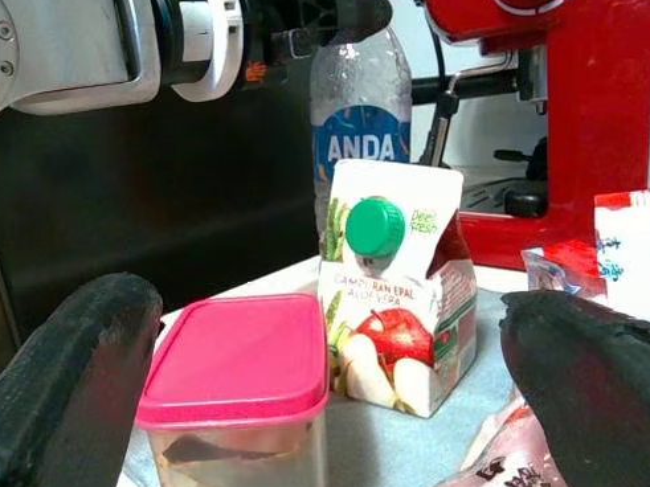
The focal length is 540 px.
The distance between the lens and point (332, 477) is 22.0 cm.
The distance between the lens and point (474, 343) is 28.9 cm.
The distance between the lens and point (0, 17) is 17.0 cm.
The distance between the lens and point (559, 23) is 37.7 cm.
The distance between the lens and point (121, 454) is 8.0 cm.
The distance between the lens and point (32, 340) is 7.0 cm.
